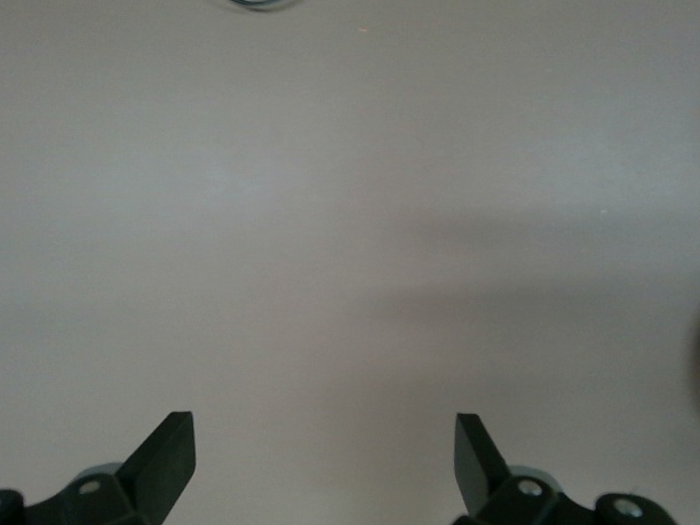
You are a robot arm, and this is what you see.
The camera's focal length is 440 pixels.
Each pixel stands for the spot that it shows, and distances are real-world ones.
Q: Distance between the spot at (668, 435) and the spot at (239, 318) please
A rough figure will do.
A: Around 58 cm.
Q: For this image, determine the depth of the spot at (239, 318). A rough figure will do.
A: The camera is 56 cm from the spot at (239, 318).
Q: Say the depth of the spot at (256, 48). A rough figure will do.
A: 52 cm from the camera.
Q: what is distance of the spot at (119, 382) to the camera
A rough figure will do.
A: Roughly 57 cm from the viewpoint.
